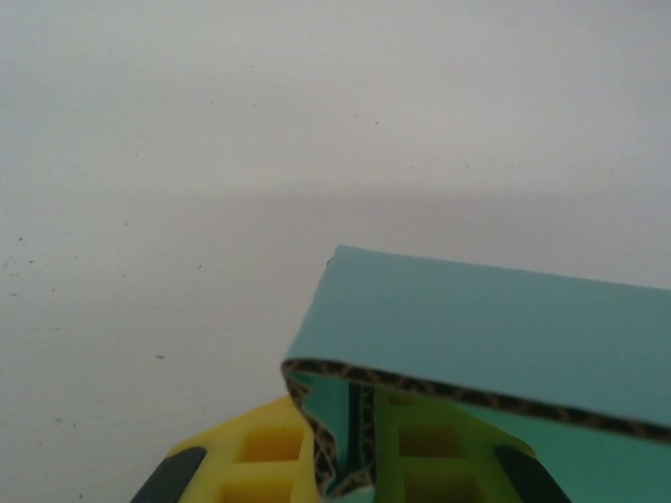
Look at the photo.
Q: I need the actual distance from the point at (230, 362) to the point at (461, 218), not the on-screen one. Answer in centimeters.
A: The distance is about 12.5 cm.
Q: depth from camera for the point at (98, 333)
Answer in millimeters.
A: The depth is 129 mm.
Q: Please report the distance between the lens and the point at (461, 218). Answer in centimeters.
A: Somewhere near 19.7 cm.
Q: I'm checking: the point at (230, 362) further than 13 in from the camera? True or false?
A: False.
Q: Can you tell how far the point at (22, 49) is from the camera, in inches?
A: It's about 6.7 in away.
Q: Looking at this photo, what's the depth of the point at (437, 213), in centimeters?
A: Looks like 19.4 cm.
